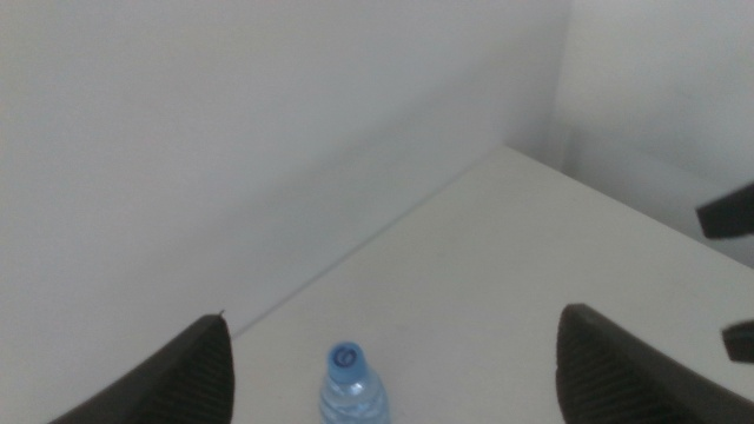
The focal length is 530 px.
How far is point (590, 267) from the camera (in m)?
0.700
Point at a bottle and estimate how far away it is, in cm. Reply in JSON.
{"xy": [351, 393], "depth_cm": 44.6}
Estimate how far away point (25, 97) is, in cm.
37.5
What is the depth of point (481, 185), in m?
0.837
